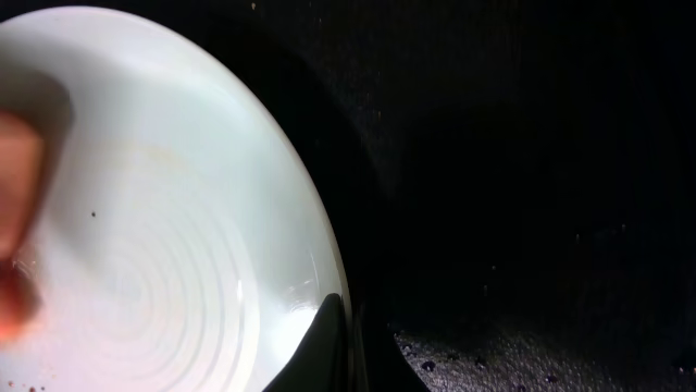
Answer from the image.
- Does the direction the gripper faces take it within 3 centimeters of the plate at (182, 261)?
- no
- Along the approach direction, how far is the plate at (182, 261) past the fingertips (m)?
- I'd say 0.022 meters.
